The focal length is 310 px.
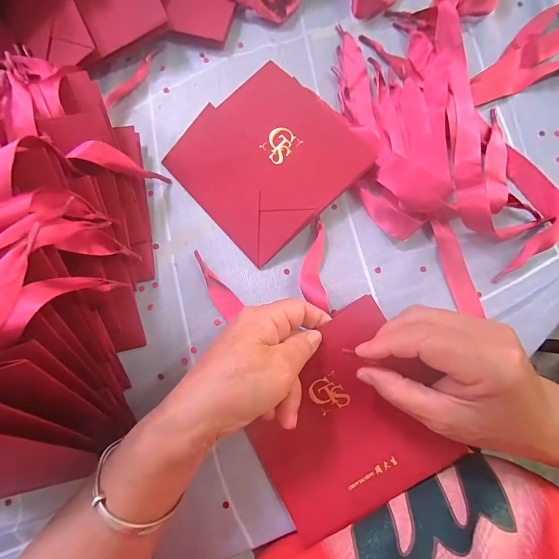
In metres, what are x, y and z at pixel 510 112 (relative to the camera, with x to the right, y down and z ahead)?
(0.216, -0.156, 0.307)

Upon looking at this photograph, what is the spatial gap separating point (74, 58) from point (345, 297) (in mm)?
329

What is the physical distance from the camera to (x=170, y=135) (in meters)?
0.304

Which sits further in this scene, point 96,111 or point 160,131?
point 160,131

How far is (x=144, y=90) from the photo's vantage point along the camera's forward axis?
1.023 ft

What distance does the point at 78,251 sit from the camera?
0.715 feet

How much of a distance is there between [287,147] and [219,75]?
11.6 centimetres

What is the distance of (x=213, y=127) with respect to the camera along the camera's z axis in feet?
0.938

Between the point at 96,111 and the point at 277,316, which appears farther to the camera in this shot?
the point at 96,111

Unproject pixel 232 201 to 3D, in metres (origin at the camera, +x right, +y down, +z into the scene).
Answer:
(-0.042, -0.068, 0.277)

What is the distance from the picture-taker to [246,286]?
0.891ft

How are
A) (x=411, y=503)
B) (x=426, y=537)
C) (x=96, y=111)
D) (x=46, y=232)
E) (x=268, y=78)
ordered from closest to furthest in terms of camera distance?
(x=46, y=232) < (x=426, y=537) < (x=411, y=503) < (x=96, y=111) < (x=268, y=78)

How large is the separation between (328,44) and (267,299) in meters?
0.262

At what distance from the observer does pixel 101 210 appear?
239mm

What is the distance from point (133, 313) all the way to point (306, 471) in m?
0.186

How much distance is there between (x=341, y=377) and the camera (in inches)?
9.57

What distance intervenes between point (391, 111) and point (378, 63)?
5.6 centimetres

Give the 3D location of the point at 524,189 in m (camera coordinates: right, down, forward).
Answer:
(0.217, -0.079, 0.288)

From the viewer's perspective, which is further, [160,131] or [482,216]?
[160,131]

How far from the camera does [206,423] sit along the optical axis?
17.0cm

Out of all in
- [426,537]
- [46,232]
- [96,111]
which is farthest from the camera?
[96,111]

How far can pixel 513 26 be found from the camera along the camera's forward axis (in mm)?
327

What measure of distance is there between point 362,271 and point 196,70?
0.260 metres
